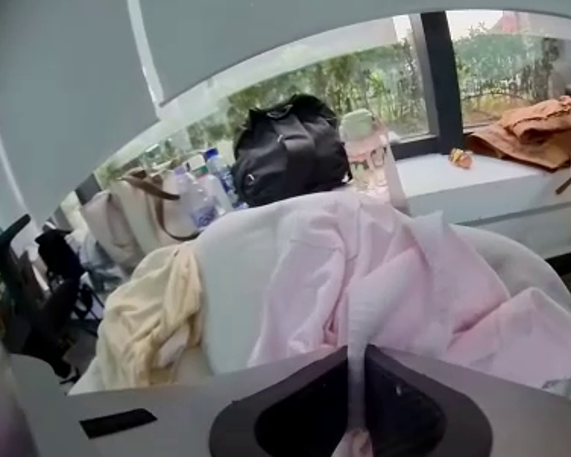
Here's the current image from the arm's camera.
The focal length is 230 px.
Q1. For my depth test, please say which of the spot at (223, 138) and the spot at (272, 38) is the farther object. Tell me briefly.
A1. That would be the spot at (223, 138).

Q2. Would you say the spot at (157, 178) or the spot at (359, 236) is farther from the camera? Tell me briefly.
A2. The spot at (157, 178) is further.

Q3. Give me the range from the camera to the spot at (366, 72). Use inches. Tell me briefly.
A3. I'd say 27.3 in.

Q4. distance camera the spot at (377, 284)
Use inches. Tell me briefly.
A4. Roughly 5.0 in from the viewpoint.

Q5. Give an estimate of the distance between the spot at (366, 72) and the spot at (157, 178). Use inches. Tell me briefly.
A5. Around 30.4 in, point to point.

Q6. Estimate how far from the lens the spot at (266, 302) is. Use inches. Tell me briefly.
A6. I'd say 12.5 in.

